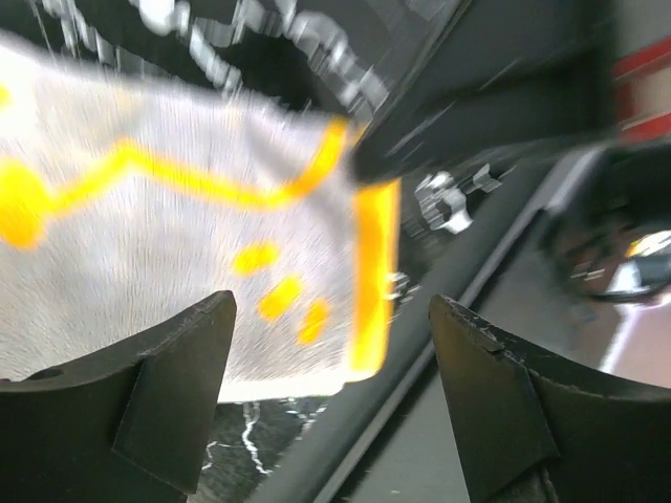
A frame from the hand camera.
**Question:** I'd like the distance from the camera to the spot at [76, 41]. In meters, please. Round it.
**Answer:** 0.15 meters

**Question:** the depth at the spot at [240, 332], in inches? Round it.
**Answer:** 7 inches

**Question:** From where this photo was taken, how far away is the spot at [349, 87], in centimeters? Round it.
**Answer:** 21 centimeters

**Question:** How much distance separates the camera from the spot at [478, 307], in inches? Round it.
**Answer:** 10 inches

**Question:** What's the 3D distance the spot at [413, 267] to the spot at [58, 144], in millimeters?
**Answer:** 168 millimeters

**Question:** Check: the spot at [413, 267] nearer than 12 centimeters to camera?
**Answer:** No

